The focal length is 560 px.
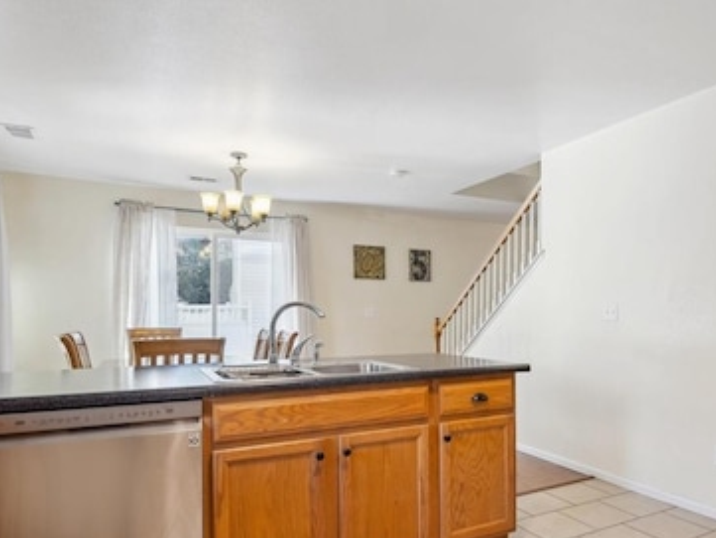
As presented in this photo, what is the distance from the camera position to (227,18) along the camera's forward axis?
2.64 metres

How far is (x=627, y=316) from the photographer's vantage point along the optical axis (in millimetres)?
3418

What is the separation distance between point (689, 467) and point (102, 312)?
5345 mm

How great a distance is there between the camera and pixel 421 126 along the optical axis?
3.90 metres

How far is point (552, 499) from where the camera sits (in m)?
3.25

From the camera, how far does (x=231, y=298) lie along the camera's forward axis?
21.3 ft

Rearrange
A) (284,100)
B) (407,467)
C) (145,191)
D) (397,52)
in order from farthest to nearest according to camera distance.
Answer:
(145,191), (284,100), (397,52), (407,467)

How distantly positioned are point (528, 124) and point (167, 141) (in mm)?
2662

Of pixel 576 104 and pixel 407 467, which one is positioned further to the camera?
pixel 576 104

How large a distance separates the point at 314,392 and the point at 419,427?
506 millimetres

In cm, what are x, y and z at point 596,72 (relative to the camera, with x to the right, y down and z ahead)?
(128, -104, 290)

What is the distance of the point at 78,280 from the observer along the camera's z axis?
19.3ft

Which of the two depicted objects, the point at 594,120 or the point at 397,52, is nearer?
the point at 397,52

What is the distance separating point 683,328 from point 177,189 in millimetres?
5082

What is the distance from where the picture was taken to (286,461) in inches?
82.9

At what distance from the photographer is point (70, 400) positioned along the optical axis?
6.07 feet

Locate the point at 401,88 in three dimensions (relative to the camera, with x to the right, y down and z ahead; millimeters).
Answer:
(272, -1024, 3278)

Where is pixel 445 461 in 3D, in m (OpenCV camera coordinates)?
(0.39, 0.85, 2.38)

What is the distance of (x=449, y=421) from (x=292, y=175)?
3.62m

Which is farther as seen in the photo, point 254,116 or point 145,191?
point 145,191

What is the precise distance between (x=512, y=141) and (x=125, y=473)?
11.1ft

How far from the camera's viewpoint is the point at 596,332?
370 centimetres

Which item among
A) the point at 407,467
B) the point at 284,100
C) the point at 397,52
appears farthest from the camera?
the point at 284,100
